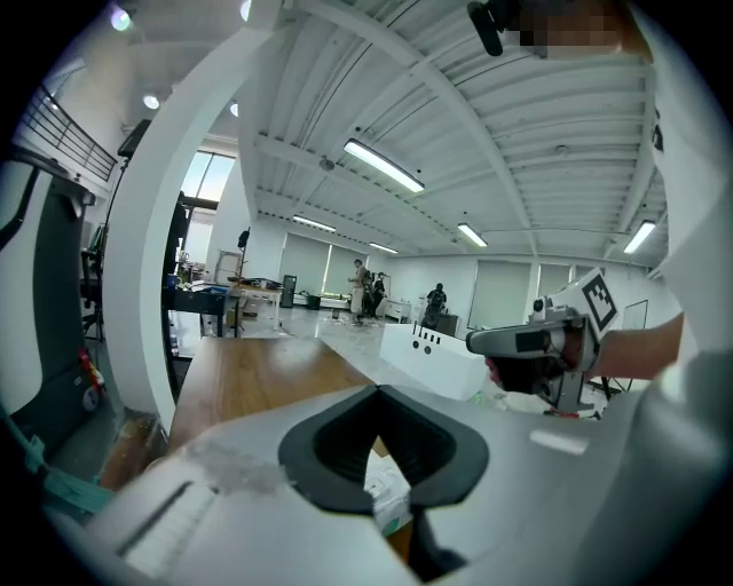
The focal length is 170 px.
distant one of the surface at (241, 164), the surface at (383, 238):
The surface at (383, 238).
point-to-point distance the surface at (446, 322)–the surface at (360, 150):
453 cm.
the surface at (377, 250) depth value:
550 cm.
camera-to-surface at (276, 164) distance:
236 cm.
